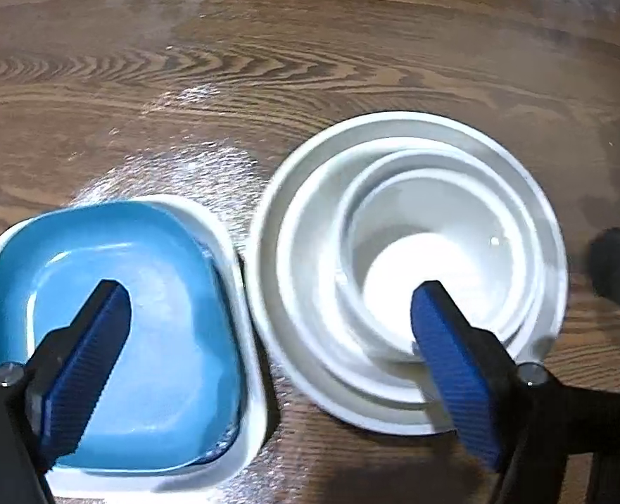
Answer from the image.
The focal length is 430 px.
(1) the depth at the white square dish near (252, 388) (centimetres)? Tell me briefly.
Solution: 18.2 cm from the camera.
(2) How much farther than point (122, 500) is point (214, 186) from the camera (centimetres)? Tell me briefly.
Solution: Point (214, 186) sits 5.7 cm further back.
(3) Could you check if point (326, 27) is closer to the camera than 70 cm? Yes or no?
Solution: Yes.
(4) depth of point (357, 204)
(in centimetres) Tell me briefly.
Solution: Its depth is about 16.7 cm.
(5) Can you tell how far point (321, 110) is from the camera (centimetres)? Tell me briefly.
Solution: About 25.7 cm.
